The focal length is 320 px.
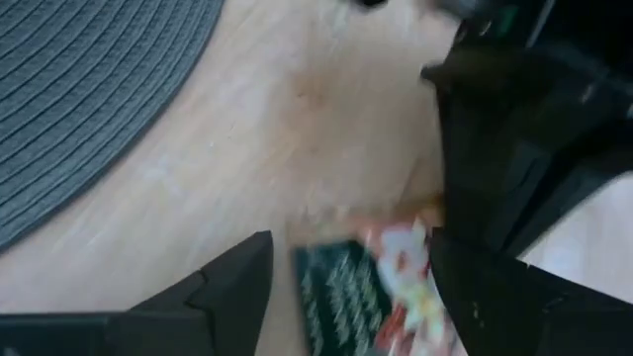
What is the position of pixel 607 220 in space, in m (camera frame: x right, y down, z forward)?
(0.132, 0.018, 0.145)

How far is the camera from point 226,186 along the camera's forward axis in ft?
0.340

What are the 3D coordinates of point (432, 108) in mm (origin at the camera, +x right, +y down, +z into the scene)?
(47, -31, 133)

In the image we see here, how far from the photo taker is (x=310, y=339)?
0.100 metres

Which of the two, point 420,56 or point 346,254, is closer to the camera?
point 346,254

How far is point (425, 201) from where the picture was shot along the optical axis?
0.121 metres

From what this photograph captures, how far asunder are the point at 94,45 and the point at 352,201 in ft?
0.325

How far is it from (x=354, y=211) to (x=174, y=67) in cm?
7.8

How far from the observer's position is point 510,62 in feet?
0.309

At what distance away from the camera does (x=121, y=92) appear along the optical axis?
10.1 centimetres

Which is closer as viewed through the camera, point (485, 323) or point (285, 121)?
point (485, 323)

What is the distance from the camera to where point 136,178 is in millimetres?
97

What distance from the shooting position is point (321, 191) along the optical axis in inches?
4.42

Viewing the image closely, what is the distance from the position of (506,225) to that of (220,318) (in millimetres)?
89

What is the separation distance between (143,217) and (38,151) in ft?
0.113

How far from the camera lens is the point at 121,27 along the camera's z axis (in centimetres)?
10.5

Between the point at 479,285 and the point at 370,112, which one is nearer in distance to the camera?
the point at 479,285

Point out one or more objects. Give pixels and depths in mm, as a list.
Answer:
- tea packet (371, 291): 108 mm
